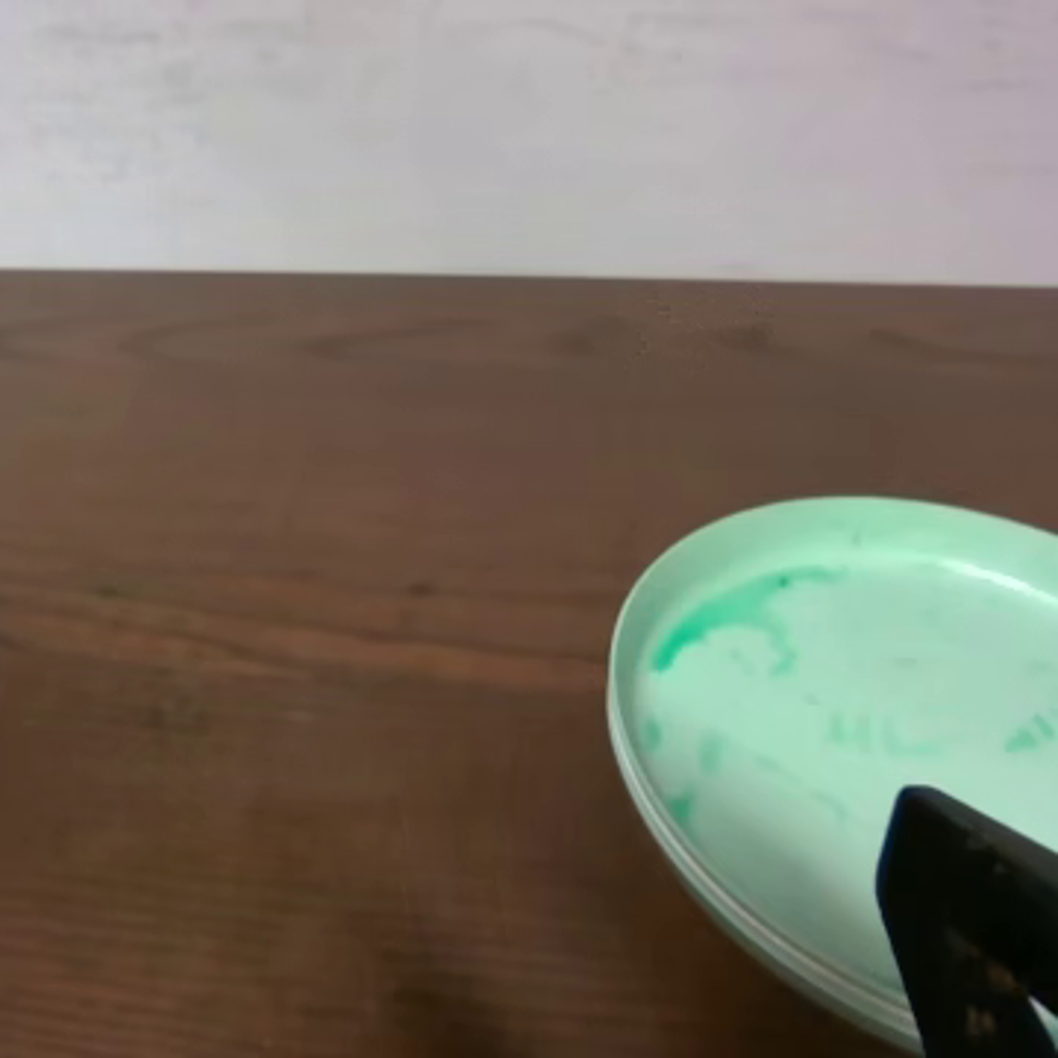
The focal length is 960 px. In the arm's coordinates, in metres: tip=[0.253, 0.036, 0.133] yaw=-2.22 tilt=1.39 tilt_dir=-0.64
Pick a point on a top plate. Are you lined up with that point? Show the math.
Top plate: pixel (988, 733)
Going straight down, the gripper lands: below the image
Gap right in the image ≈ 0.162 m
Gap up in the image ≈ 0.133 m
Image right, in the arm's axes = (cos(yaw), sin(yaw)) = (cos(-2.22), sin(-2.22)) = (-0.605, -0.797)
Image up, in the arm's axes = (-sin(yaw), cos(yaw)) = (0.797, -0.605)
Move = gap right * image right + gap up * image up = 0.162 * (-0.605, -0.797) + 0.133 * (0.797, -0.605) = (0.008, -0.210) m
Goal = tip + move = (0.253, 0.036) + (0.008, -0.210) = (0.261, -0.174) m
Distance to move = sqrt(0.008^2 + (-0.210)^2) = 0.210 m
Lined up (within 0.02 m)? 0.210 >= 0.02, so no
